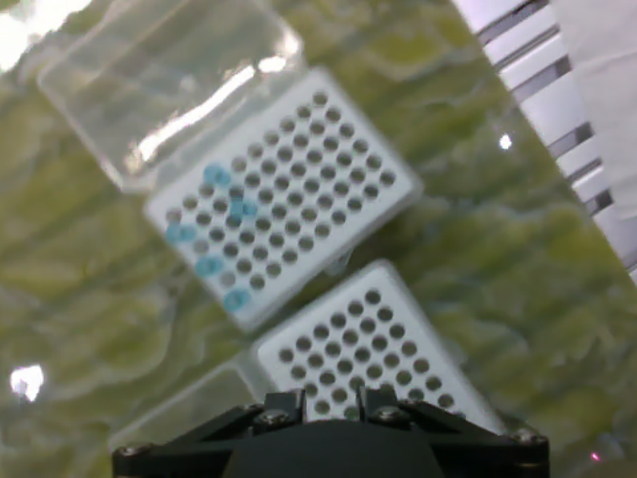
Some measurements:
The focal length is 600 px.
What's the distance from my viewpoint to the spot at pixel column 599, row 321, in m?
Looks like 0.347 meters.

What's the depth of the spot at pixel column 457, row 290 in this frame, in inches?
Approximately 13.8 inches.

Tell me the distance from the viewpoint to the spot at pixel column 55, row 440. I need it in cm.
It's roughly 36.1 centimeters from the lens.

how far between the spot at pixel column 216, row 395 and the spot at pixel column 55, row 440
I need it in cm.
Somewhere around 9.9 centimeters.

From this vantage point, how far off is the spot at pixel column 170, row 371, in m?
Roughly 0.358 meters.

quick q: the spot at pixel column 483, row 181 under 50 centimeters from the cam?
yes

